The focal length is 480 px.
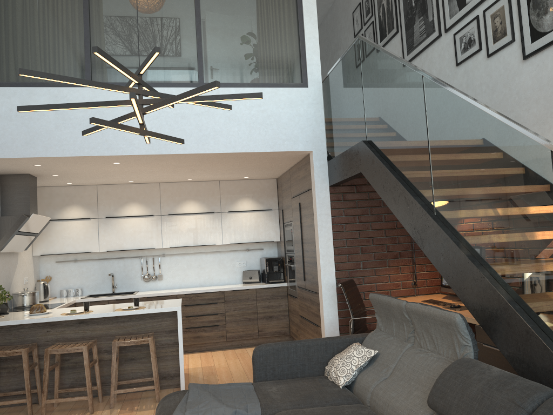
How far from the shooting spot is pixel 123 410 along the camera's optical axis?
171 inches

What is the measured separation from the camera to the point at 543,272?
86.5 inches

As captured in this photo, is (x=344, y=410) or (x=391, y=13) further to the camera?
(x=391, y=13)

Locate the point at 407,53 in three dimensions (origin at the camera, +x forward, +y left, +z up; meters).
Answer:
(5.80, -1.59, 1.86)

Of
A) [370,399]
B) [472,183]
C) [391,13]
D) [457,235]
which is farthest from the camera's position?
[391,13]

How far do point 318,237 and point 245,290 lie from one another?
2.02 m

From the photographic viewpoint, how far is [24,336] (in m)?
4.72

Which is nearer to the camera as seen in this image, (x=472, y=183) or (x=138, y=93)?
(x=138, y=93)

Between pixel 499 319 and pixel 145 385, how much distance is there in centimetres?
369

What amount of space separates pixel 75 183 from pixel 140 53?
2420 millimetres

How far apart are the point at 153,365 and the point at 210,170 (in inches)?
100

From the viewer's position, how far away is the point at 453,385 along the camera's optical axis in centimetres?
233

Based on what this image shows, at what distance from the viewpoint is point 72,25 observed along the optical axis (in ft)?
16.0

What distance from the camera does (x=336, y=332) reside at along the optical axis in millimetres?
5076

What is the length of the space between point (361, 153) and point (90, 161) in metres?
2.84

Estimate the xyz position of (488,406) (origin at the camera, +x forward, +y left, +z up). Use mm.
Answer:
(2048, -906, -851)

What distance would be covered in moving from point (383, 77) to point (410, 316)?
1875 millimetres

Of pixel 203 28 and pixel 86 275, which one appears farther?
pixel 86 275

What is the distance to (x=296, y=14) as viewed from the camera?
17.6ft

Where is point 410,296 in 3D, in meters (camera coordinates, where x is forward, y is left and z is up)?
(5.22, -1.46, -0.97)

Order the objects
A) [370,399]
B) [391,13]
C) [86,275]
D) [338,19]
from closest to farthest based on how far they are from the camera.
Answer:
[370,399], [391,13], [86,275], [338,19]

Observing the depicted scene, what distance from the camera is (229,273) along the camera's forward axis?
730cm

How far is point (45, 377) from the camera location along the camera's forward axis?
428cm
